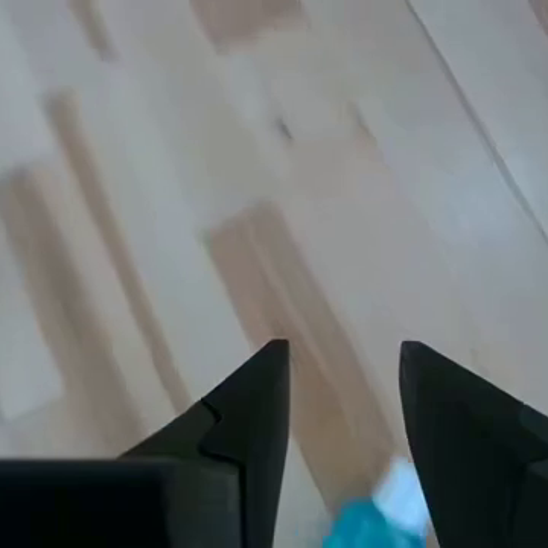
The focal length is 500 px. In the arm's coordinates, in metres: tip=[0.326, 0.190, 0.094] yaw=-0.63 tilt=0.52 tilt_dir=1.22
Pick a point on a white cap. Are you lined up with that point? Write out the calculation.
White cap: pixel (398, 495)
Spot straight below the gripper: (361, 351)
Offset right in the image ≈ 0.014 m
Offset up in the image ≈ -0.059 m
Image right, in the arm's axes = (cos(yaw), sin(yaw)) = (cos(-0.63), sin(-0.63)) = (0.808, -0.589)
Image up, in the arm's axes = (-sin(yaw), cos(yaw)) = (0.589, 0.808)
Move = offset right × image right + offset up × image up = 0.014 × (0.808, -0.589) + (-0.059) × (0.589, 0.808) = (-0.023, -0.056) m
Goal = tip + move = (0.326, 0.190) + (-0.023, -0.056) = (0.303, 0.134) m
Distance to move = √((-0.023)² + (-0.056)²) = 0.061 m
Lined up (within 0.02 m)? 0.061 ≥ 0.02, so no
